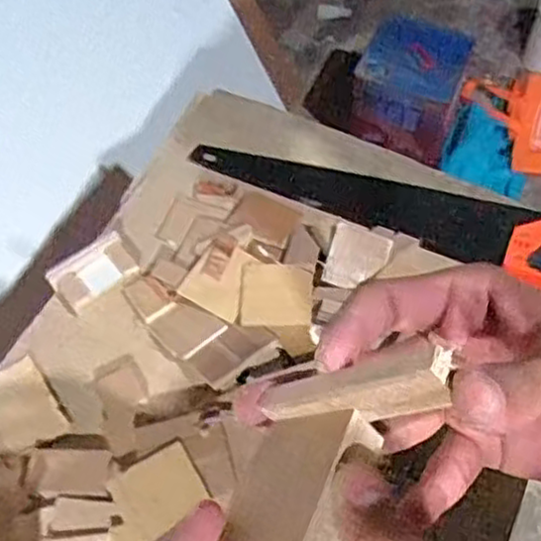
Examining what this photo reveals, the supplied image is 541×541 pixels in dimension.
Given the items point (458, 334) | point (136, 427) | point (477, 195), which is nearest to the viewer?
point (458, 334)

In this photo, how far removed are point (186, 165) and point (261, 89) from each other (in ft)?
2.189

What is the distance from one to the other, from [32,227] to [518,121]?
1254 millimetres

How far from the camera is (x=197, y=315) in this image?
762 mm

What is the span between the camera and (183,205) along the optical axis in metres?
0.853

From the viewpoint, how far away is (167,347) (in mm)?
750

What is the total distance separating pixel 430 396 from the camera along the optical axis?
21.8 cm

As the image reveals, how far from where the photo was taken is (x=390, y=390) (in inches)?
8.76

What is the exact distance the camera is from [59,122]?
131.2 centimetres

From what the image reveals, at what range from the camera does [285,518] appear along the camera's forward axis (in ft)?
0.711

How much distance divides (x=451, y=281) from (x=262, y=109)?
69.3 centimetres

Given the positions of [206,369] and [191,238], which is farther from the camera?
[191,238]

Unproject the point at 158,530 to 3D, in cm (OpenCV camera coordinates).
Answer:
(-10.0, 23.1, 64.1)

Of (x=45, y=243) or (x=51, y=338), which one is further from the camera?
(x=45, y=243)

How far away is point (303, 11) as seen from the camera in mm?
2046

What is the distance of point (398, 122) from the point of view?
1735mm

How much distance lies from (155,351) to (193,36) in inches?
33.12

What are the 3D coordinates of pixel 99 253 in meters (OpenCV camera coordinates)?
(-0.185, -0.018, 0.795)

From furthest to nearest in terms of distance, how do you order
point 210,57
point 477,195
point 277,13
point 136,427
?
point 277,13 → point 210,57 → point 477,195 → point 136,427

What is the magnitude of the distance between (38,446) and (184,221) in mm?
294

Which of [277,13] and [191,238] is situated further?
[277,13]

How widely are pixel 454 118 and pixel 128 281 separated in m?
1.285

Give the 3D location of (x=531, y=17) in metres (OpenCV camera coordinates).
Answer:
(0.707, -0.685, 1.974)
